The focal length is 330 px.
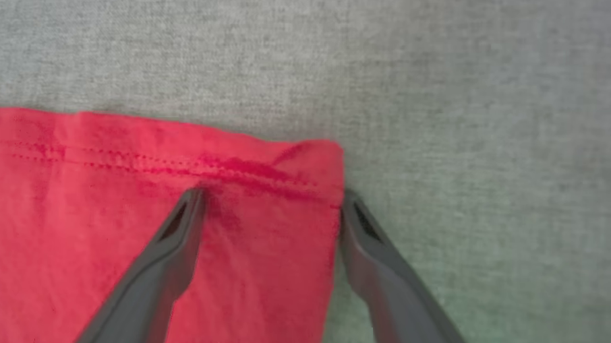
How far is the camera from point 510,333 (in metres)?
0.09

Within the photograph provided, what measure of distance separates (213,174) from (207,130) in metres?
0.01

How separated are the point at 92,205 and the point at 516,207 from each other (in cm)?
12.7

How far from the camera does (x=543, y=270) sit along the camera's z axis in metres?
0.09

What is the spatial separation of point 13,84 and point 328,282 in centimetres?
12.9

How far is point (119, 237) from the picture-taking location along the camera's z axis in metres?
0.10

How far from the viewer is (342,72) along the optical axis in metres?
0.10

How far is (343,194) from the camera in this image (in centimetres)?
9.7

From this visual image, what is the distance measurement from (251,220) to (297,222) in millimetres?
14

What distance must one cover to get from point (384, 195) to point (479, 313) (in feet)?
0.13

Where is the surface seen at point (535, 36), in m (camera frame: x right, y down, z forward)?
(0.062, -0.037, 0.096)

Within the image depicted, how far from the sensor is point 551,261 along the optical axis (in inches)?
3.69

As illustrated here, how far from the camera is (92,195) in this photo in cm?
10.1

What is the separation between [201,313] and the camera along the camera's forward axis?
10.0cm

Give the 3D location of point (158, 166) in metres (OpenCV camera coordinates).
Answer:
(-0.047, -0.002, 0.100)

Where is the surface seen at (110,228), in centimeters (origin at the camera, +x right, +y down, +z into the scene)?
(-6.4, 1.9, 10.1)

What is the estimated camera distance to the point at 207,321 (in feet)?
0.33

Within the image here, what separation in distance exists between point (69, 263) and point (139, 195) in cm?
3.6
